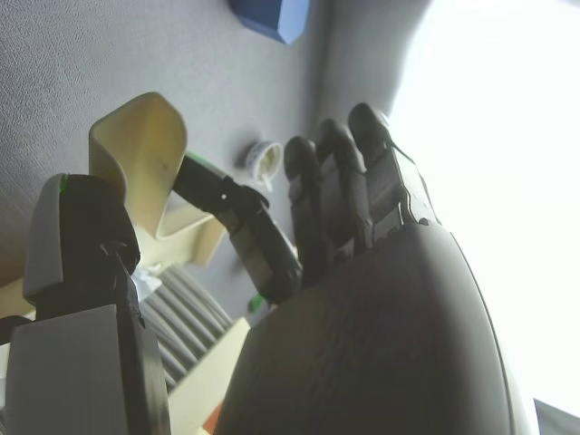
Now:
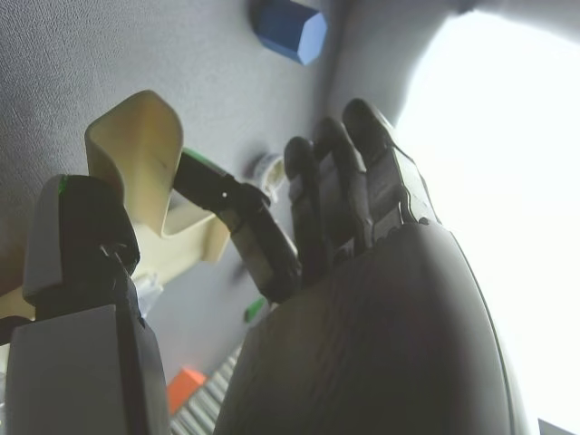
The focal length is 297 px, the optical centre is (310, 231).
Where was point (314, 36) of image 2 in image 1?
[295, 12]
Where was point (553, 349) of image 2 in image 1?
[562, 332]
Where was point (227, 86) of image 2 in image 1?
[209, 71]
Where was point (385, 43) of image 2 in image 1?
[376, 19]
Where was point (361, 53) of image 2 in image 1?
[352, 32]
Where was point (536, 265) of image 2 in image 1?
[542, 246]
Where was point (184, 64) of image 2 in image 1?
[159, 50]
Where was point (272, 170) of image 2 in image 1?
[264, 159]
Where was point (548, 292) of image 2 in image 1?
[556, 274]
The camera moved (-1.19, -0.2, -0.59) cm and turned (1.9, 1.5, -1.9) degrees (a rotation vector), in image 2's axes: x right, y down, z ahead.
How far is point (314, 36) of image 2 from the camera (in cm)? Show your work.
Match in image 1: (295, 12)
Lens distortion: small
With the camera's turn undone = (295, 12) rotated by (-1.9, -1.5, 1.9) degrees = (295, 26)
Parallax in x = 295 - 314 = -19 px
Pixels from centre = 295 - 310 = -15 px
Depth = (focal length * move right - pixels from centre * move ahead) / parallax = (297 * (-1.19) - (-15) * (-0.59)) / (-19) = (-353.43 - 8.85) / (-19) = -362.28 / (-19) = 19.1 cm
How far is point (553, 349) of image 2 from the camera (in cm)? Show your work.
Match in image 1: (562, 332)
Lens distortion: small
With the camera's turn undone = (562, 332) rotated by (-1.9, -1.5, 1.9) degrees = (548, 349)
Parallax in x = 548 - 553 = -5 px, too small to triangulate
Depth by eye ~ 42.9 cm
